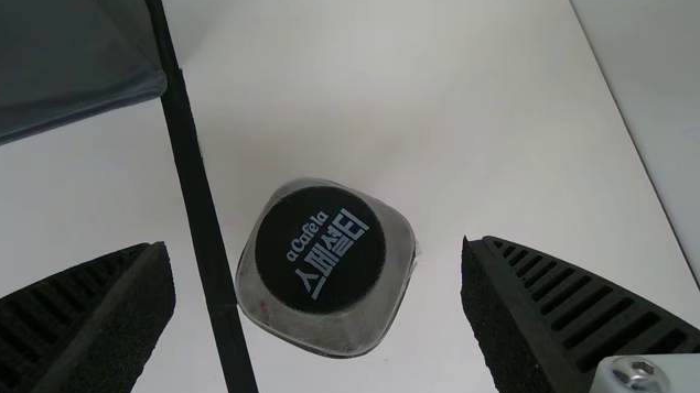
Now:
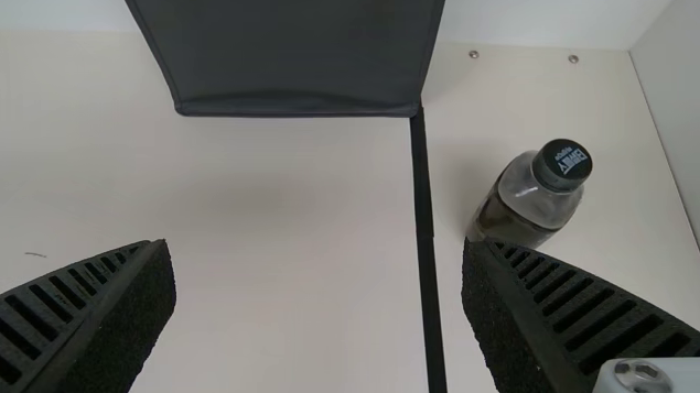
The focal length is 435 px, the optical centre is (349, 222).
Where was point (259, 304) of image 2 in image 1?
out of view
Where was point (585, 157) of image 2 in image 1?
[361, 234]
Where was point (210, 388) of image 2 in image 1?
out of view
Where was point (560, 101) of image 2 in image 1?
out of view
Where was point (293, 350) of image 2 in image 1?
out of view
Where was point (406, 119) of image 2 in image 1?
[156, 99]
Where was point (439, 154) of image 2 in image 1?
[221, 151]
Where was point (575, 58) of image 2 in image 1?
out of view
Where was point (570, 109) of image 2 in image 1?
[426, 1]
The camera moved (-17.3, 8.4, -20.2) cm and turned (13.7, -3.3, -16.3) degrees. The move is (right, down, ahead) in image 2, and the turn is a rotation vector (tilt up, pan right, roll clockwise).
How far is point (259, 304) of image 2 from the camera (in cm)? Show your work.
Same point in image 1: out of view, so can't triangulate
Estimated depth ≈ 43.4 cm
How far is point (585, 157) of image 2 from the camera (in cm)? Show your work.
Same point in image 1: (361, 234)
Lens distortion: small
Without the rotation = (361, 234) rotated by (-13.7, 3.3, 16.3) degrees = (368, 346)
Parallax in x = 368 − 585 = -217 px
Pixels from centre = 368 − 349 = 19 px
Depth = (focal length × move right − pixels from centre × move ahead) / parallax = (435 × (-17.3) − 19 × (-20.2)) / (-217) = (-7525.5 − (-383.8)) / (-217) = -7141.7 / (-217) = 32.9 cm
